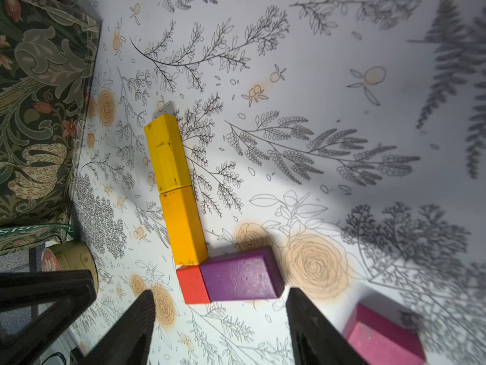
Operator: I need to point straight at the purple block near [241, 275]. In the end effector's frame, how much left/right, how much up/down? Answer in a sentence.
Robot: Move the gripper 1.5 cm to the right and 3.0 cm down.
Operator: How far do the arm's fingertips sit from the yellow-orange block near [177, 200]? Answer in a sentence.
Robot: Distance from the claw tips to the yellow-orange block near [177, 200] is estimated at 9.2 cm.
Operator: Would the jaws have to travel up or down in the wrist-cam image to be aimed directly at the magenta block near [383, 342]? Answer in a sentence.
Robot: In image space, the end effector points at the magenta block near [383, 342] after moving down.
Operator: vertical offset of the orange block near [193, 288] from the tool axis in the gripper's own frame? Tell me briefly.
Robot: Go 6.3 cm down.
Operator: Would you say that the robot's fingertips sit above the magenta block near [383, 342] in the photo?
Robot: Yes.
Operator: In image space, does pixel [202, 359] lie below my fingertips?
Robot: Yes.
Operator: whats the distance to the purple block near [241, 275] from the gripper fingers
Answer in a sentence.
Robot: Measured at the fingertips, my distance to the purple block near [241, 275] is 5.2 cm.
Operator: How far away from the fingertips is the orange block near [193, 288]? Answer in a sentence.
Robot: The separation between the fingertips and the orange block near [193, 288] measures 8.7 cm.
